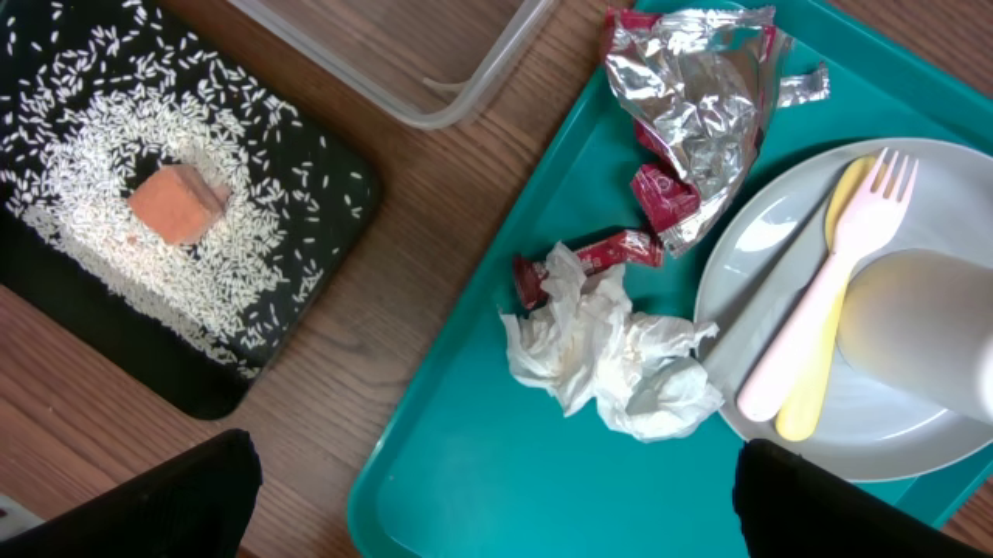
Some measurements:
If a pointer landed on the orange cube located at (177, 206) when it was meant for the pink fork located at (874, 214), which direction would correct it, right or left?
Right

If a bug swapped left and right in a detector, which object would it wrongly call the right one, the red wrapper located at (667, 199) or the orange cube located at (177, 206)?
The orange cube

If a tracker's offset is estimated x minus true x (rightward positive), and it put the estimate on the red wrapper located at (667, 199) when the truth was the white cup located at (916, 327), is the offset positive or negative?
Negative

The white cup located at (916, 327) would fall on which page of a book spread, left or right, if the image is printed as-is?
Right

